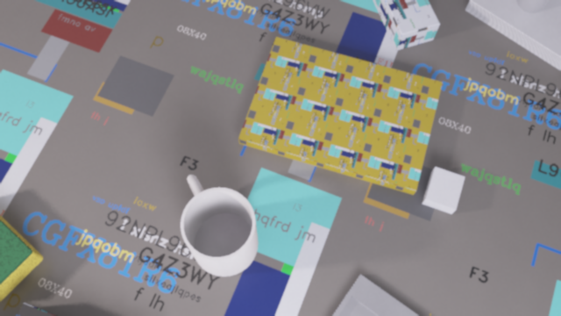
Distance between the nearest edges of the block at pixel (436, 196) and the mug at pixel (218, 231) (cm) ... 20.4
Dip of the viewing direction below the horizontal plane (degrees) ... 68
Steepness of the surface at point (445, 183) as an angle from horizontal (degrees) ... 0
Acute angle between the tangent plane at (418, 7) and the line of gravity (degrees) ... 90
